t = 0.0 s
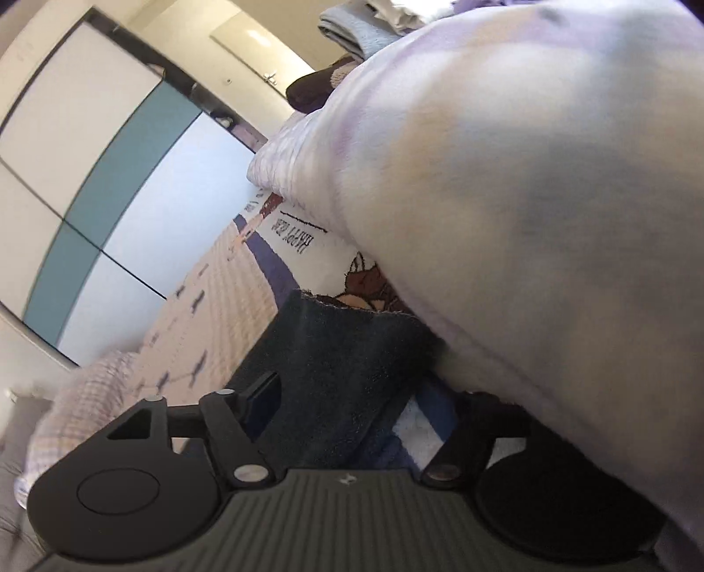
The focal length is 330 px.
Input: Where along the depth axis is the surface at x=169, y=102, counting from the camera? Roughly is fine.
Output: 1.22 m
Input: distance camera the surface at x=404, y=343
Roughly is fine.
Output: 0.13 m
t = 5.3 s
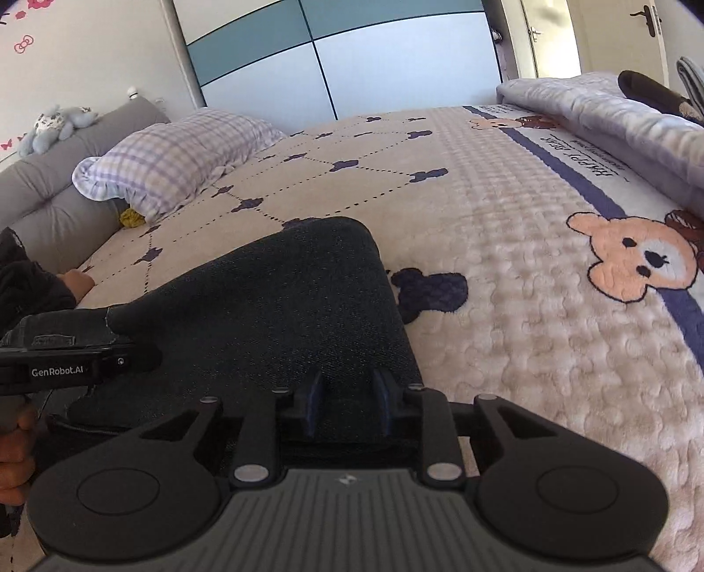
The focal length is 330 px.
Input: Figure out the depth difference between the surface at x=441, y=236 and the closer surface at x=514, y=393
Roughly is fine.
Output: 0.14 m
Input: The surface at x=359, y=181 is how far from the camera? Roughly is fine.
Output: 0.49 m
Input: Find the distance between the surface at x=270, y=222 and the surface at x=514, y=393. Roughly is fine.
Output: 0.38 m
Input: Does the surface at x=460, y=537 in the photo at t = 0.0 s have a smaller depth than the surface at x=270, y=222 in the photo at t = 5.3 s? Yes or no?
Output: Yes
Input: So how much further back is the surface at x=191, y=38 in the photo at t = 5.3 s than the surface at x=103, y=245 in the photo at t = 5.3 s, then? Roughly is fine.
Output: 0.54 m
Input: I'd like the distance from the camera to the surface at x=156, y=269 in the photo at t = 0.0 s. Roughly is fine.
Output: 1.48 m
